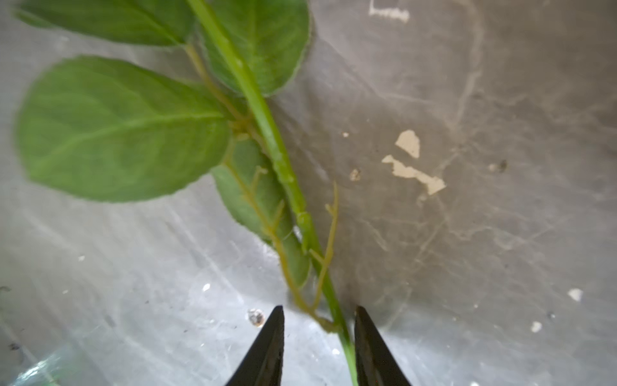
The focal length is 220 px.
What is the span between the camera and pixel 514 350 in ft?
0.30

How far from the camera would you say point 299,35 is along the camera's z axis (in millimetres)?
69

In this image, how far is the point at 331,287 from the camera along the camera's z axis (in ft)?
0.30

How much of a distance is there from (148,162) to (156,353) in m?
0.13

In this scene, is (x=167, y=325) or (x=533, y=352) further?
(x=167, y=325)

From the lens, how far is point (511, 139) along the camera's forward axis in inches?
2.83

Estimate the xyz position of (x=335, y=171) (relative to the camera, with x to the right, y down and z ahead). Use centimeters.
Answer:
(0.8, -0.8, 8.4)

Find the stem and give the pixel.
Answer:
(267, 124)

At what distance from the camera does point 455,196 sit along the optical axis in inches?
3.11

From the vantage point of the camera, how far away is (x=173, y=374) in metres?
0.13

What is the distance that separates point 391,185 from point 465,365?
0.277 ft

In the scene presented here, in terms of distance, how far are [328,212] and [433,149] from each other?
0.04 m

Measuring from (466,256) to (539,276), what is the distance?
0.088 feet

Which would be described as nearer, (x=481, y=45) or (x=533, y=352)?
(x=481, y=45)

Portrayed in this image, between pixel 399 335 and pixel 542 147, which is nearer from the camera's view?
pixel 542 147

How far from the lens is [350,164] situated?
8.2cm

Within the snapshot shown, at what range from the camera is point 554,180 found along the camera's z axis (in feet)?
0.24

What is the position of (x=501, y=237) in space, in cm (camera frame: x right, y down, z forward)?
(6.9, 1.5, 8.0)
